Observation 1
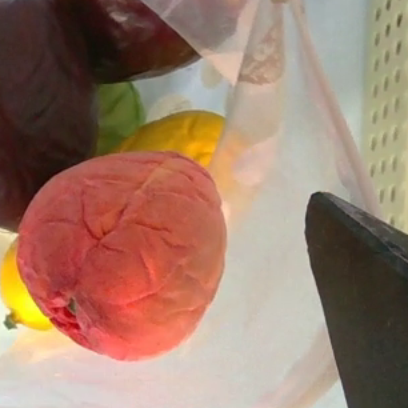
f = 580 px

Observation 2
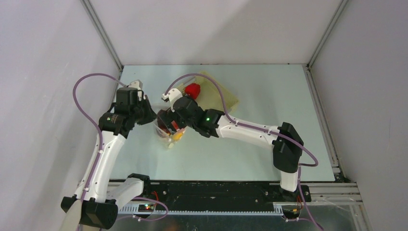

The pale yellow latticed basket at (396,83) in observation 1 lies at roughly 0.286 m from the camera.
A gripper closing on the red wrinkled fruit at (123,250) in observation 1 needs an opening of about 0.061 m.
